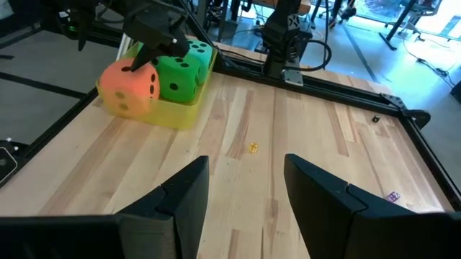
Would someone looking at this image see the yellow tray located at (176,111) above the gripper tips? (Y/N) Y.
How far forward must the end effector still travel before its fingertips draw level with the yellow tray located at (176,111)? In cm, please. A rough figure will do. Depth-wise, along the approach, the yellow tray located at (176,111) lies in front of the fingers by 31 cm.
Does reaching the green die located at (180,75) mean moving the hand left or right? Compared with the jaws, the green die located at (180,75) is off to the left.
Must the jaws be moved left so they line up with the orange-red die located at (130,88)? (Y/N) Y
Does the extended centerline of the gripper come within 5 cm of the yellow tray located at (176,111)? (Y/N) N
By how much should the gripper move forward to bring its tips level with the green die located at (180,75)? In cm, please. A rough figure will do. The approach depth from the fingertips to the green die located at (180,75) is about 36 cm.
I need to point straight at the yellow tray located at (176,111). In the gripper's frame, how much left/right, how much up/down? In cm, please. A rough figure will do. The in-plane displacement from the gripper axis to the yellow tray located at (176,111) amounts to 10 cm to the left and 6 cm down.
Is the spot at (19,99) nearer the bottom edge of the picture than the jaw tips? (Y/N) N.
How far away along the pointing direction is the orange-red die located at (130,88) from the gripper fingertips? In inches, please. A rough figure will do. The orange-red die located at (130,88) lies ahead of the gripper tips, along the gripper axis, by 12 in.
